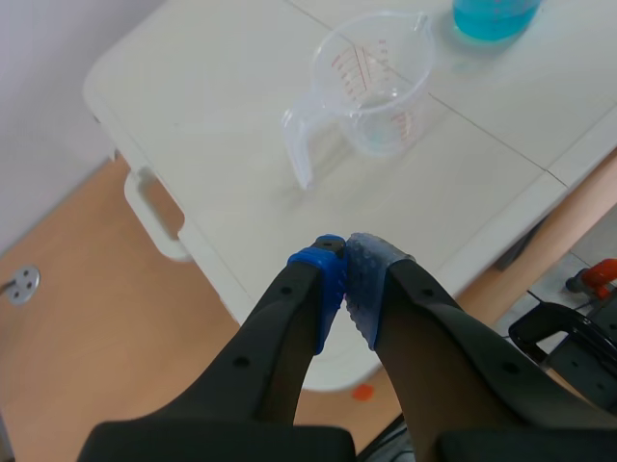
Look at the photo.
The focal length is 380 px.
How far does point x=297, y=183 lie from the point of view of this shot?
365 mm
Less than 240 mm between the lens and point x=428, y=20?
No
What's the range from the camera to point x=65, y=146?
701 mm
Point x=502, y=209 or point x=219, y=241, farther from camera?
Point x=219, y=241
